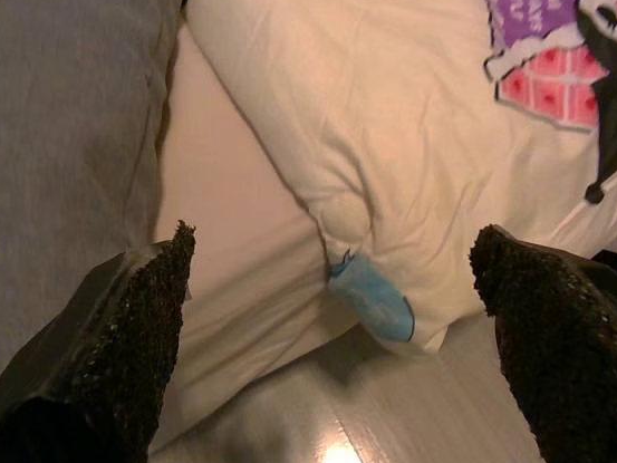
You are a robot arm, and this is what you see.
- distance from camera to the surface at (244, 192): 33 centimeters
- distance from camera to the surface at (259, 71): 35 centimeters
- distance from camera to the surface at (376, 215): 30 centimeters
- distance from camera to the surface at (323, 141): 31 centimeters
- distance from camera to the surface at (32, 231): 19 centimeters
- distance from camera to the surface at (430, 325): 31 centimeters
